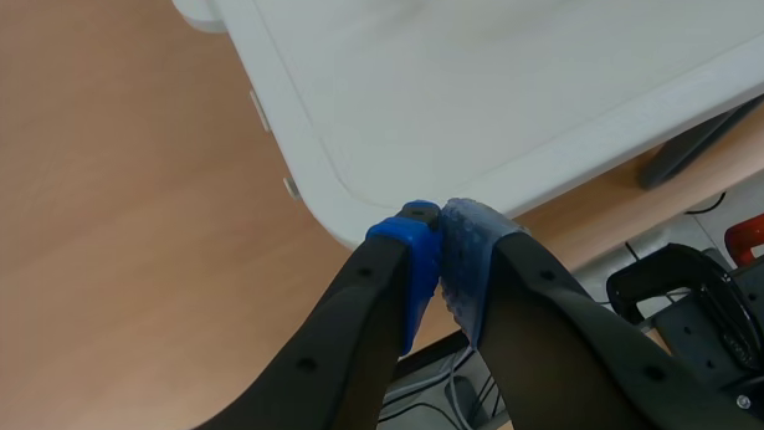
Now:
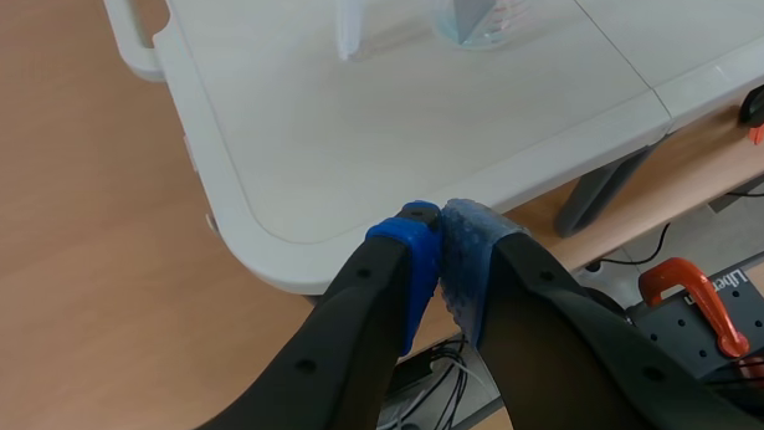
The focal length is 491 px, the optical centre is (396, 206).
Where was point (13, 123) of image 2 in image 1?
[61, 86]
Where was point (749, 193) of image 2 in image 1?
out of view
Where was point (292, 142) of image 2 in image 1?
[372, 93]
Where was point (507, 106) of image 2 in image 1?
[616, 43]
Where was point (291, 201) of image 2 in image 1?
[375, 160]
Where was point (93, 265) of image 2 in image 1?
[153, 228]
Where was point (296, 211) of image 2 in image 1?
[382, 171]
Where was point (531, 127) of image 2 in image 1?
[646, 67]
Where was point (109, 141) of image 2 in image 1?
[158, 100]
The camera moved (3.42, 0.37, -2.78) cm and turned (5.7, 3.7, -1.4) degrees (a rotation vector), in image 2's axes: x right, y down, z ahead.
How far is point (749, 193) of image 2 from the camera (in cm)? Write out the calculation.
In image 1: out of view, so can't triangulate
Depth ≈ 117.6 cm
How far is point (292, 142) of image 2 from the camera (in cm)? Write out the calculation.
In image 1: (372, 93)
Lens distortion: small
With the camera's turn undone = (372, 93) rotated by (-5.7, -3.7, 1.4) degrees = (343, 142)
Shift in x = 343 - 292 = 51 px
Pixels from centre = 343 - 396 = -53 px
Depth = (focal length · move right - pixels from centre · move ahead) / shift = (491 · 3.42 - (-53) · (-2.78)) / 51 = (1679.22 - 147.34) / 51 = 1531.88 / 51 = 30.0 cm
